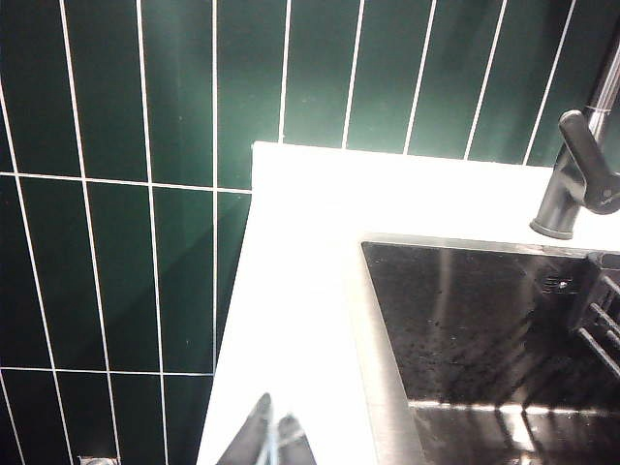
Operator: Must the jaws be moved left so they line up with the grey faucet at x=582, y=181? Answer yes or no.
Robot: No.
Operator: Give the along-axis distance from the fingertip plane to the grey faucet at x=582, y=181. No need to be exact.
Robot: About 13 inches.
